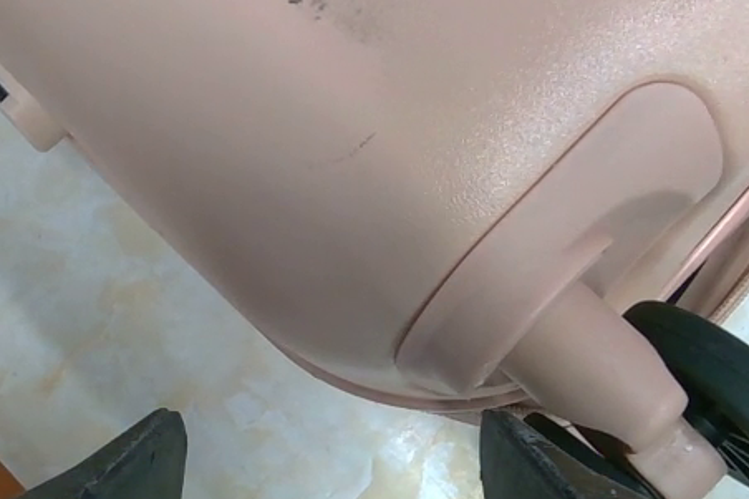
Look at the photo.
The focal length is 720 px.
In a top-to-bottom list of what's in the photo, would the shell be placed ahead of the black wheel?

Yes

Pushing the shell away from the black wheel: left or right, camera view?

Left

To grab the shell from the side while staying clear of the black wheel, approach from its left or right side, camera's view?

Left

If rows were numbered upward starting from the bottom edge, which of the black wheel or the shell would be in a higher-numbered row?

The shell

